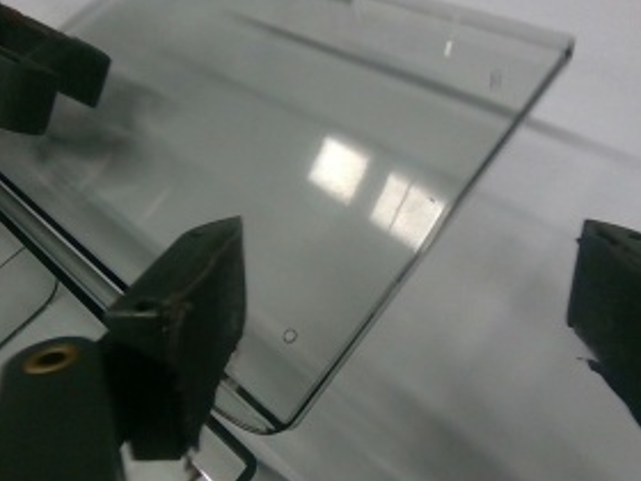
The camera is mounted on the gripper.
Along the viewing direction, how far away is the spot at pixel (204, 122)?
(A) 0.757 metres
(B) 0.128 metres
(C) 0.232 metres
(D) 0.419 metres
(C)

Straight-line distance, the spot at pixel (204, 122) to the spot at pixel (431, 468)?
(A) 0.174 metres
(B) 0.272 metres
(A)

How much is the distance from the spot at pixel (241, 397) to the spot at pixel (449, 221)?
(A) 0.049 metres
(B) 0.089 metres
(B)

